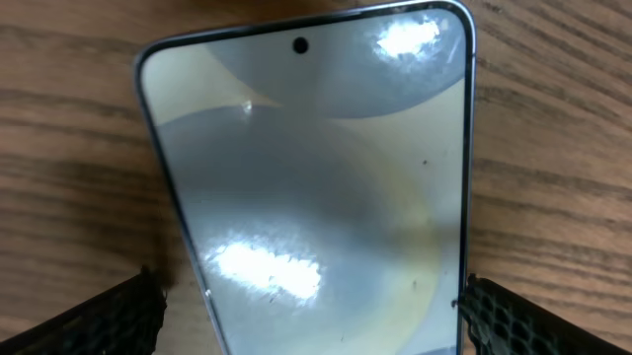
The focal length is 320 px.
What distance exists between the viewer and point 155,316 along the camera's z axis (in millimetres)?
92

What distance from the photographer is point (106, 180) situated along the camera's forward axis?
0.288ft

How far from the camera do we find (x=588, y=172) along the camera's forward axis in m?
0.092

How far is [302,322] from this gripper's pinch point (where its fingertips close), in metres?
0.012

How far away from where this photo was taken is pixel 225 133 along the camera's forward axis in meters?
0.078

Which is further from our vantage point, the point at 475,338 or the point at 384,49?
the point at 475,338

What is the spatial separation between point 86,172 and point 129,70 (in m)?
0.031

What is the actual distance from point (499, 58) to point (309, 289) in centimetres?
8.1

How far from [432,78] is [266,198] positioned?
51 mm

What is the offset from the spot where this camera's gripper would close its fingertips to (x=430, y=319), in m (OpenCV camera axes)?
(0.037, 0.011, 0.005)

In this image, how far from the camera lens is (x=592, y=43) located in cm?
8.0

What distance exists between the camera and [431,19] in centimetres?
7.4

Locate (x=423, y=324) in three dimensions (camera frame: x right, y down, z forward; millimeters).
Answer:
(34, 47, 101)

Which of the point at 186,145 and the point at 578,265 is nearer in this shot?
the point at 186,145

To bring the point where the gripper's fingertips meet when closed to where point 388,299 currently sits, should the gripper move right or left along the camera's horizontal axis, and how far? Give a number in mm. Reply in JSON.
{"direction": "right", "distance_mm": 23}

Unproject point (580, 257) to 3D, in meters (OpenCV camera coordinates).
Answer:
(0.085, 0.026, 0.102)

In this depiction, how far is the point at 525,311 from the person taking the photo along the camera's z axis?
7.2 centimetres

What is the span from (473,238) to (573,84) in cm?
4.9

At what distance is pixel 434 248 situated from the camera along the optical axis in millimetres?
93

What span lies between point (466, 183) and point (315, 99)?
49mm

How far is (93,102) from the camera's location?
0.081 m

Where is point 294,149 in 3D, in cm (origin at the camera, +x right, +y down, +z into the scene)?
(-0.6, -0.7, 8.0)

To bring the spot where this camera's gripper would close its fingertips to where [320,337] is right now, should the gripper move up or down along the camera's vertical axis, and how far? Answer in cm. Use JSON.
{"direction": "down", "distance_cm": 1.7}
